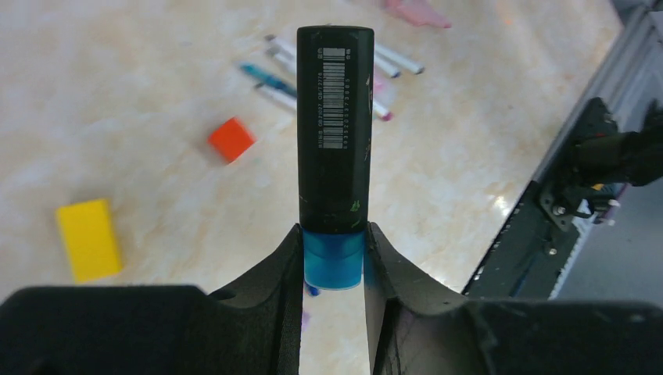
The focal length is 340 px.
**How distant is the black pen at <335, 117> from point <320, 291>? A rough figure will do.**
0.23 metres

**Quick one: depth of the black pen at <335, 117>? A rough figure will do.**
0.11 metres

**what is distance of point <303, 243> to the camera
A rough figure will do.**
0.13 metres

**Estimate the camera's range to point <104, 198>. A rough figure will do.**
0.24 metres

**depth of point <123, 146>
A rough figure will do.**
0.24 metres

